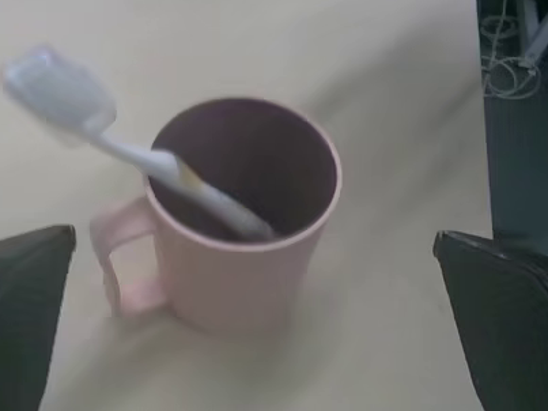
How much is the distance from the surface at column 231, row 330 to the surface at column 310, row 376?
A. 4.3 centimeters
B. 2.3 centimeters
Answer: A
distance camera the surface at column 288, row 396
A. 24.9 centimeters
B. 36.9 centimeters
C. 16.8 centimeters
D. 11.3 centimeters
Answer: A
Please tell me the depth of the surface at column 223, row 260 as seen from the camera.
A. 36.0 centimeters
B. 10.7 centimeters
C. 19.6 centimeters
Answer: C
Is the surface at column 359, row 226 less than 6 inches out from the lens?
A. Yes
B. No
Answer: B
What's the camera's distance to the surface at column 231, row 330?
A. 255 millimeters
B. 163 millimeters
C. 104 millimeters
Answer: A
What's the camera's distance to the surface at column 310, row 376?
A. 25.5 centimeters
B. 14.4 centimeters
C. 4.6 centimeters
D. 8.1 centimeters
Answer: A
